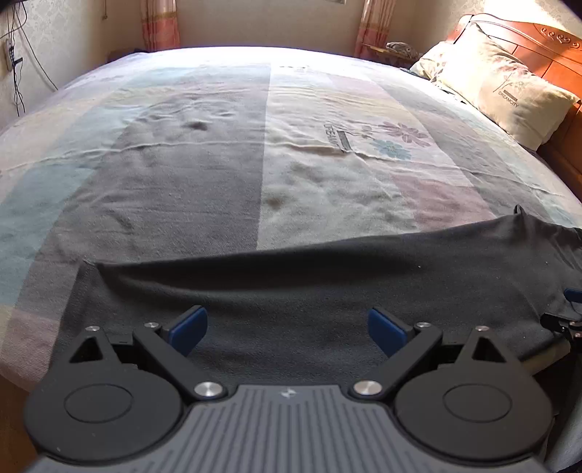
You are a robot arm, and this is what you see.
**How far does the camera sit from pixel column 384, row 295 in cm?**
Approximately 20.4 centimeters.

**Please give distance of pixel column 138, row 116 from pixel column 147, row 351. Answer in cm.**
49.0 centimeters or so.

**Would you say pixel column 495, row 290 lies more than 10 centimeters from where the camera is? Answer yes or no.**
yes

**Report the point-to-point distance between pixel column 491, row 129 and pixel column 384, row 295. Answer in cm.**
About 93.2 centimeters, straight-line.

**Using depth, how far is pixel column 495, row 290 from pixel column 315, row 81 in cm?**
My estimate is 66.1 centimeters.

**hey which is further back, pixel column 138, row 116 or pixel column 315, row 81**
Pixel column 315, row 81 lies farther out.

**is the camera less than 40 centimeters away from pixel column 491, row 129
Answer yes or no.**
no

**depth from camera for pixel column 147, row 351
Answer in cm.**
About 7.4 centimeters.

